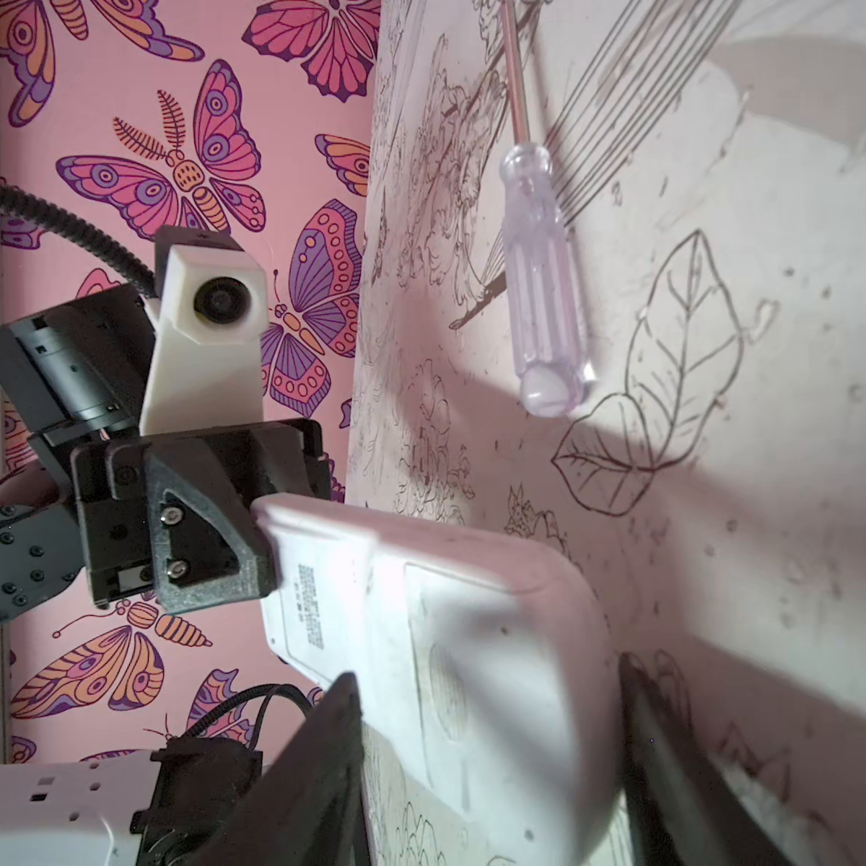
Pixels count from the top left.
In the gripper's frame, the screwdriver at (545, 322) sits relative to its pointing line, up or down, at 53 millimeters up.
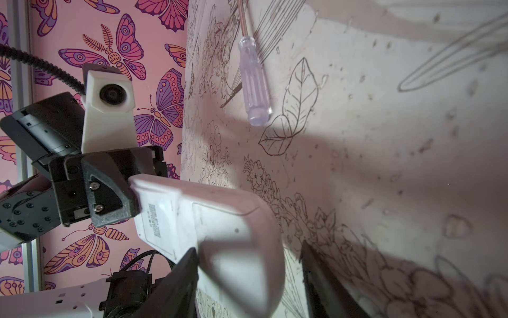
In the gripper's frame, the screwdriver at (256, 98) sits relative to its pointing line, up or down, at 63 millimeters up.
